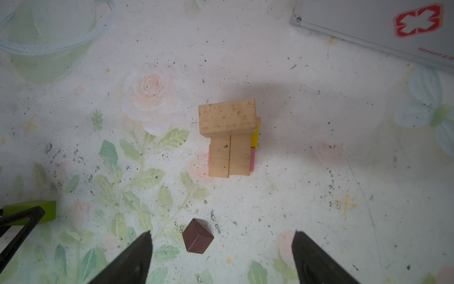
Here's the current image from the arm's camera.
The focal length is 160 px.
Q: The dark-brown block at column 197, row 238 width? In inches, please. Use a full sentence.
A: The real-world width of the dark-brown block at column 197, row 238 is close to 1.6 inches.
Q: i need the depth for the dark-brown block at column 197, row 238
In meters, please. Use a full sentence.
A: The z-distance from the camera to the dark-brown block at column 197, row 238 is 0.215 meters.
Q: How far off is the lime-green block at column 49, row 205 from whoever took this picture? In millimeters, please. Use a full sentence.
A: The camera sees the lime-green block at column 49, row 205 at a depth of 270 millimeters.
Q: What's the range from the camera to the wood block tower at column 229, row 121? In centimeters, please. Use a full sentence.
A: The camera sees the wood block tower at column 229, row 121 at a depth of 16.2 centimeters.
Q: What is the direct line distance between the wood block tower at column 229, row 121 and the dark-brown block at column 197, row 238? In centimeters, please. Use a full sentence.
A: Measured in 3D, the distance from the wood block tower at column 229, row 121 to the dark-brown block at column 197, row 238 is 15.3 centimeters.
